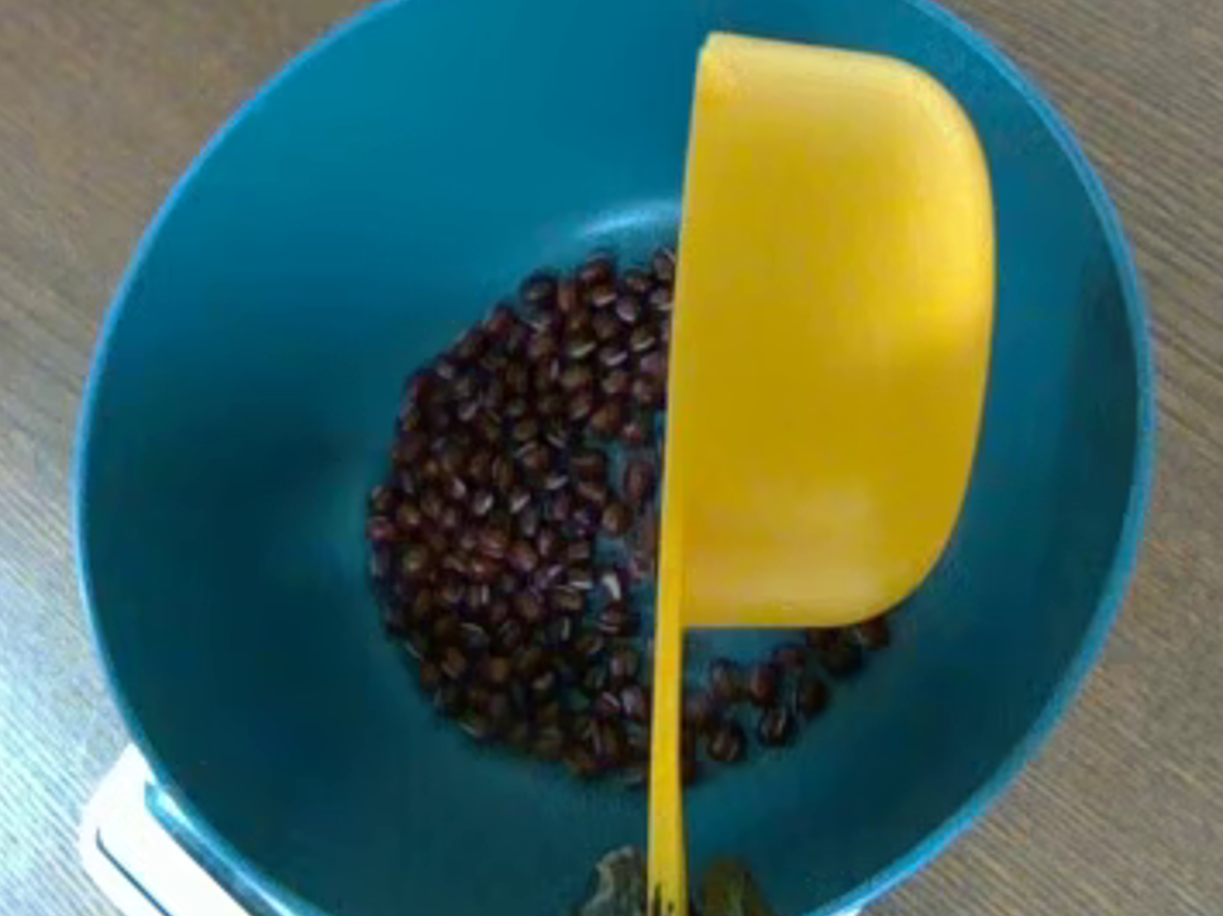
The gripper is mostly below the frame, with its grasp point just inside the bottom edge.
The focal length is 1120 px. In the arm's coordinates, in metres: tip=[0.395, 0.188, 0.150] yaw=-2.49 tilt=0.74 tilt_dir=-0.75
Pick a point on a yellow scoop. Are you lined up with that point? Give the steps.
Yellow scoop: pixel (838, 204)
Where the gripper would land if lowered vertically: (800, 864)
Gap right in the image ~ 0.016 m
Gap up in the image ~ 0.065 m
Image right, in the arm's axes = (cos(yaw), sin(yaw)) = (cos(-2.49), sin(-2.49)) = (-0.795, -0.606)
Image up, in the arm's axes = (-sin(yaw), cos(yaw)) = (0.606, -0.795)
Move = gap right * image right + gap up * image up = 0.016 * (-0.795, -0.606) + 0.065 * (0.606, -0.795) = (0.027, -0.061) m
Target = tip + move = (0.395, 0.188) + (0.027, -0.061) = (0.422, 0.127) m
Distance to move = sqrt(0.027**2 + (-0.061)**2) = 0.067 m
Lined up (within 0.02 m)? 0.067 >= 0.02, so no
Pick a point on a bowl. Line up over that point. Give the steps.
Bowl: pixel (456, 149)
Where the gripper would land if lowered vertically: (800, 864)
Gap right in the image ~ -0.059 m
Gap up in the image ~ 0.134 m
Image right, in the arm's axes = (cos(yaw), sin(yaw)) = (cos(-2.49), sin(-2.49)) = (-0.795, -0.606)
Image up, in the arm's axes = (-sin(yaw), cos(yaw)) = (0.606, -0.795)
Move = gap right * image right + gap up * image up = -0.059 * (-0.795, -0.606) + 0.134 * (0.606, -0.795) = (0.128, -0.071) m
Target = tip + move = (0.395, 0.188) + (0.128, -0.071) = (0.523, 0.117) m
Distance to move = sqrt(0.128**2 + (-0.071)**2) = 0.146 m
Lined up before moving (within 0.02 m)? 0.146 >= 0.02, so no
